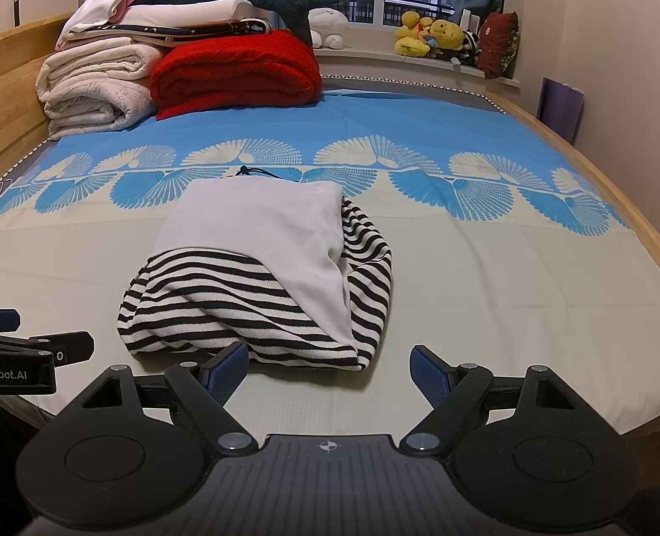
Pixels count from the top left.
- How distant is the red folded blanket at (235, 70) from the surface at (373, 305)?
(A) 91 cm
(B) 36 cm
(C) 57 cm
(D) 145 cm
- A
- does the surface at (411, 134) exceed 200 cm in distance from the camera
(A) Yes
(B) No
- B
- i need the depth for the red folded blanket at (235, 70)
(A) 48 cm
(B) 28 cm
(C) 84 cm
- C
- Tell me how far into the scene the surface at (316, 87) sits, measured from the camera.
(A) 157 cm
(B) 95 cm
- B
- i need the depth for the surface at (373, 305)
(A) 22 cm
(B) 33 cm
- B
